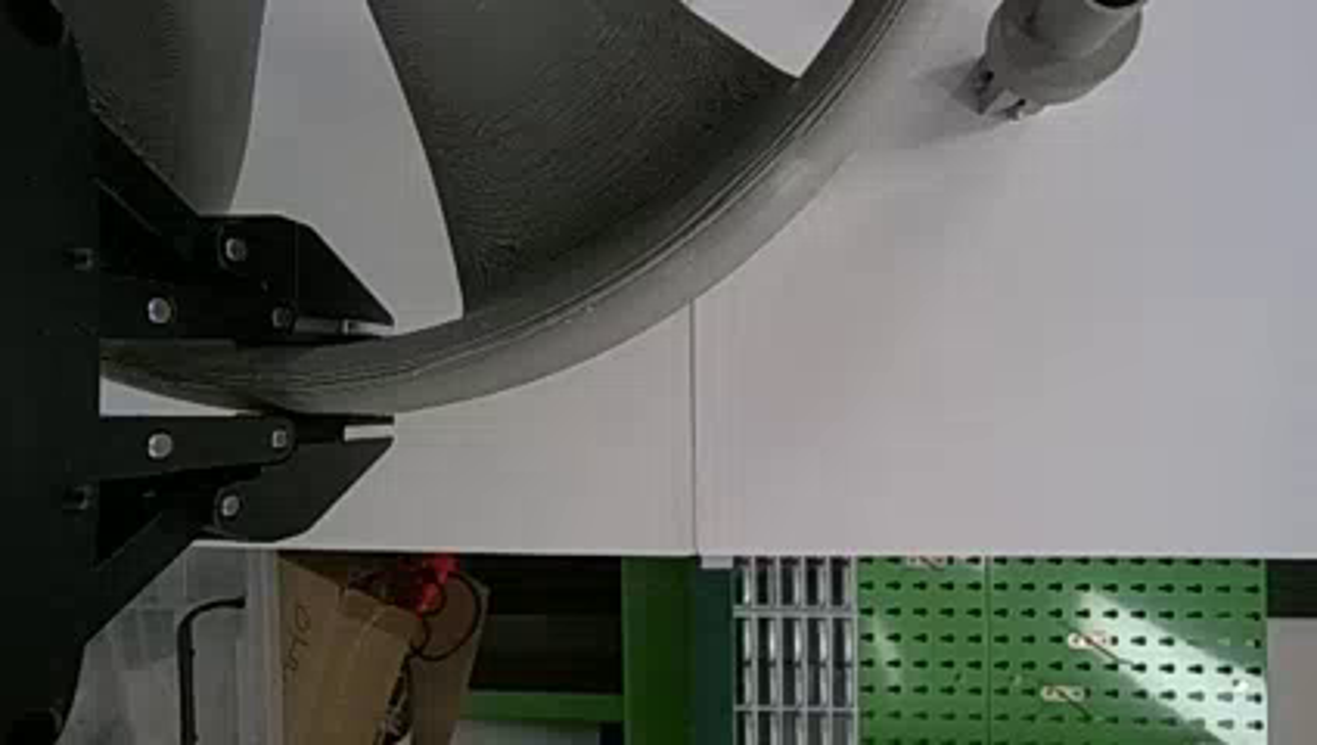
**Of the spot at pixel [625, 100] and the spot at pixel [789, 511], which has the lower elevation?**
The spot at pixel [789, 511]

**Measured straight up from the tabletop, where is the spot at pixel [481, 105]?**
Roughly 0.290m

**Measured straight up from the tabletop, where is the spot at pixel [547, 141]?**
Roughly 0.290m

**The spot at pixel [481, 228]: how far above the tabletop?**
Roughly 0.288m

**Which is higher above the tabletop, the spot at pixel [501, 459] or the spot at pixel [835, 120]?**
The spot at pixel [835, 120]

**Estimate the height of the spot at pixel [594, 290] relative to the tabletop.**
Roughly 0.312m

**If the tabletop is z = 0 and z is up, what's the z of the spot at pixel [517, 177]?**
Roughly 0.289m

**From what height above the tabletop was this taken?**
Roughly 0.427m

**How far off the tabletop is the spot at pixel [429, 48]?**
Roughly 0.292m

